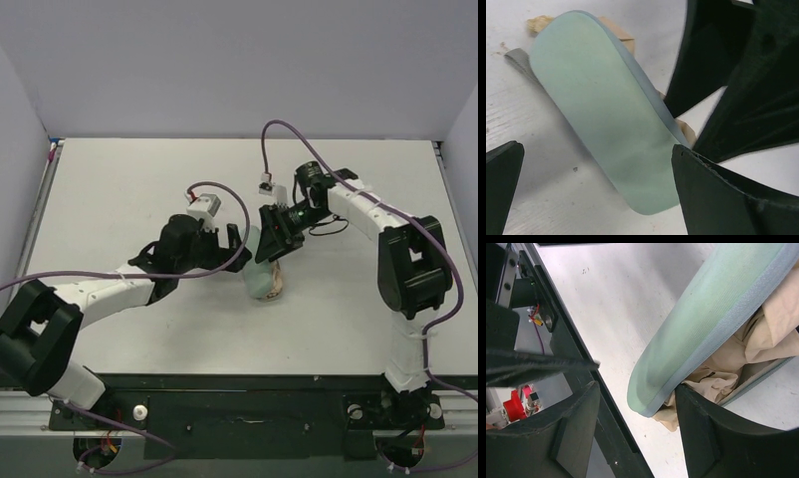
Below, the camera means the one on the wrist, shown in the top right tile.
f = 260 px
Query: Tell me the distance between the camera and the umbrella at (603, 110). No need to be exact.
Result: 19 centimeters
